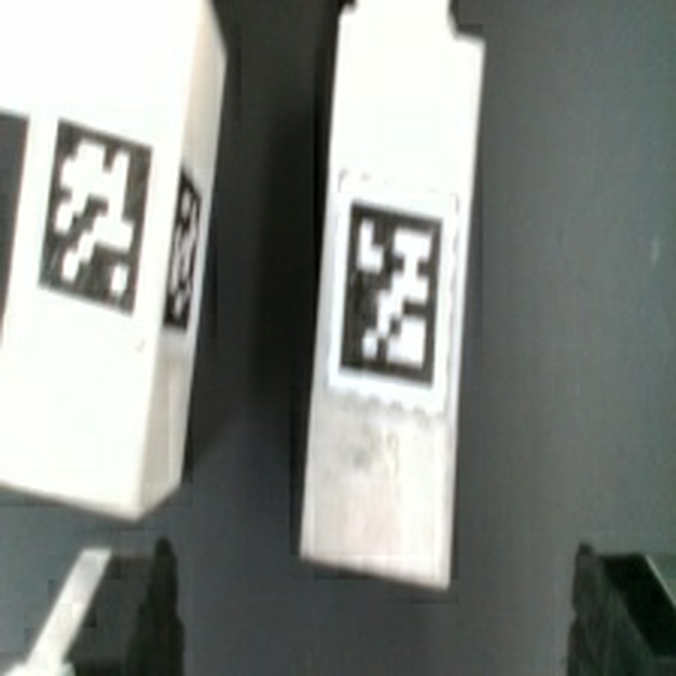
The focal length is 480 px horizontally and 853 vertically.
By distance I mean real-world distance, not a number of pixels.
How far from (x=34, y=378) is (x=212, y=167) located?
5.1 centimetres

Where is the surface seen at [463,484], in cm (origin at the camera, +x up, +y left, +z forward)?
(-2.3, -3.2, 12.8)

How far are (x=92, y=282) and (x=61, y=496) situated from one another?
0.080ft

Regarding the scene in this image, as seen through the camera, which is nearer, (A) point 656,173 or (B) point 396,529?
(B) point 396,529

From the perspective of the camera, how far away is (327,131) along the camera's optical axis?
0.131m

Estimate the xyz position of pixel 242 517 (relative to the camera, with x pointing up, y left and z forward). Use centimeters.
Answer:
(-2.7, 2.6, 12.4)

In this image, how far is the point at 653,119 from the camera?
0.448ft

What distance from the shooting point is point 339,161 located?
0.324ft

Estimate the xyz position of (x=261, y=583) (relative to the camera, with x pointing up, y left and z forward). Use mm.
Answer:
(-37, 21, 124)

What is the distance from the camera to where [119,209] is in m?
0.097

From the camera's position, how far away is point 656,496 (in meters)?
0.131

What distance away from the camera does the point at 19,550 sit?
0.397 ft

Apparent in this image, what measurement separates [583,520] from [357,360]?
0.246 ft

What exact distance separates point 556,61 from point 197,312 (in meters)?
0.107

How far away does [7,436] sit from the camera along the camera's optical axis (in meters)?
0.094

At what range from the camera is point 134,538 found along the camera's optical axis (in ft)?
0.403

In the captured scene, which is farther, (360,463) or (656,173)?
(656,173)

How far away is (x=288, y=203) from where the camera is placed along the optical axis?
12.9cm

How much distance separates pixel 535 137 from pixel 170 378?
0.104 m

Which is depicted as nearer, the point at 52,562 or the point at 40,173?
the point at 40,173
